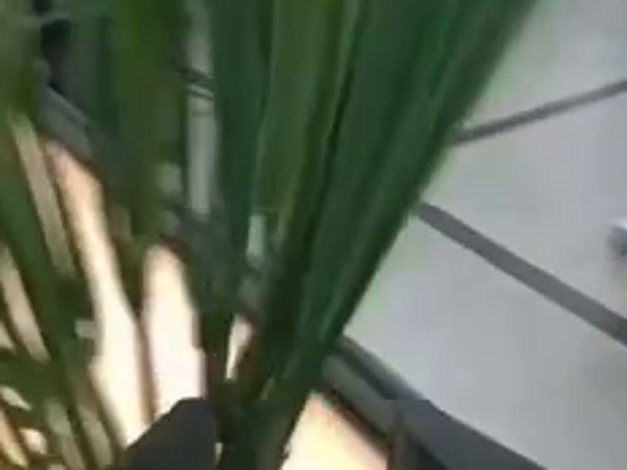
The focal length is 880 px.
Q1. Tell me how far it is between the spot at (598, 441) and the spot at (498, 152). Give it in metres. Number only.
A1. 1.175

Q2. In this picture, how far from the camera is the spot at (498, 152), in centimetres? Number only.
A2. 259.8

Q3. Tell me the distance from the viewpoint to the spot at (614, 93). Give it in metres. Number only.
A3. 2.938

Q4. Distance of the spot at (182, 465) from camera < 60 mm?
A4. No

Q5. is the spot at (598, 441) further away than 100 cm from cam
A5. Yes

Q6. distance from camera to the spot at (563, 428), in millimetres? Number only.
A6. 1612

